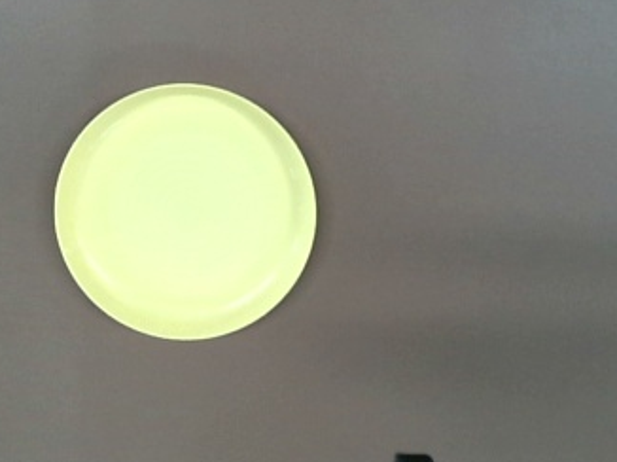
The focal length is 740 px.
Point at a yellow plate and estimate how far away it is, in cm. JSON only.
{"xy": [184, 213], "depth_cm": 52.7}
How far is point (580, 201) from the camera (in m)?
0.526
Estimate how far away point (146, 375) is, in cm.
55.3
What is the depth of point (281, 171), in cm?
52.1
